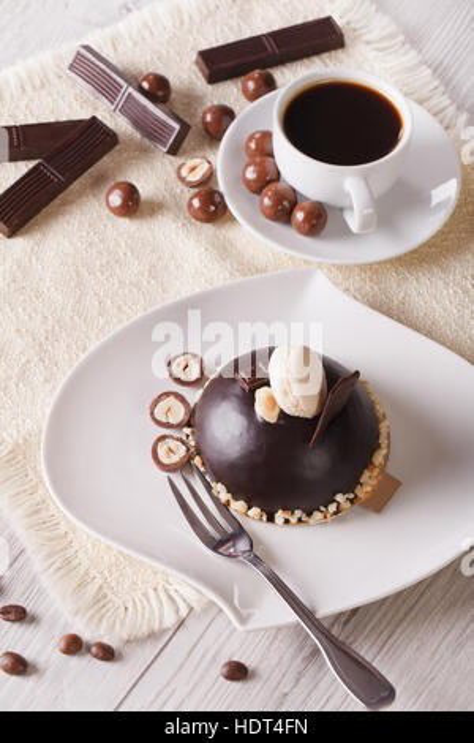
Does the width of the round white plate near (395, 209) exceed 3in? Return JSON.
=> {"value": true}
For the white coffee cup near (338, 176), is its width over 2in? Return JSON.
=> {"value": true}
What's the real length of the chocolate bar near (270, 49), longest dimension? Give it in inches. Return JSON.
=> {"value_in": 3.1}
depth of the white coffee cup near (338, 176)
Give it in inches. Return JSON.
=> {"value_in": 24.2}
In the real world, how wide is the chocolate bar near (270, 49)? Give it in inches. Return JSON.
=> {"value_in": 0.7}
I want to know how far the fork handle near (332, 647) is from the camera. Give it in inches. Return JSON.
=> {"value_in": 22.0}
